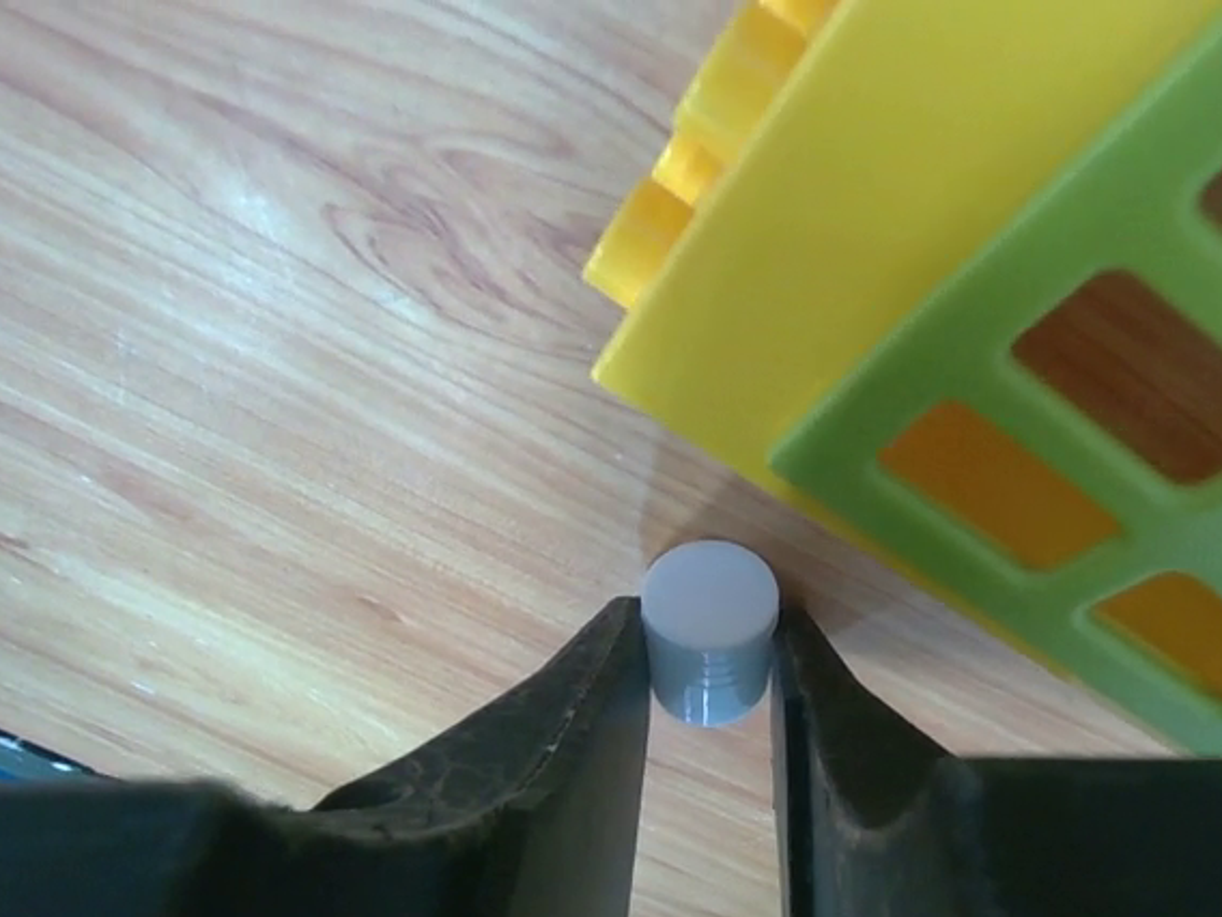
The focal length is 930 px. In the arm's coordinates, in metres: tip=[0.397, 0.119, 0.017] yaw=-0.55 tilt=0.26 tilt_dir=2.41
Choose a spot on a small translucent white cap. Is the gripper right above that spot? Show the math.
Small translucent white cap: pixel (706, 586)
Going straight down, the gripper lands at: (709, 623)
Offset right in the picture ≈ 0.001 m
Offset up in the picture ≈ 0.014 m
Picture right, in the arm's axes = (cos(yaw), sin(yaw)) = (cos(-0.55), sin(-0.55)) = (0.853, -0.523)
Picture up, in the arm's axes = (-sin(yaw), cos(yaw)) = (0.523, 0.853)
Move = offset right × picture right + offset up × picture up = 0.001 × (0.853, -0.523) + 0.014 × (0.523, 0.853) = (0.008, 0.011) m
New position = tip + move = (0.397, 0.119) + (0.008, 0.011) = (0.405, 0.130) m
Length of the move = √(0.008² + 0.011²) = 0.014 m
Lined up (within 0.02 m)? 0.014 < 0.02, so yes
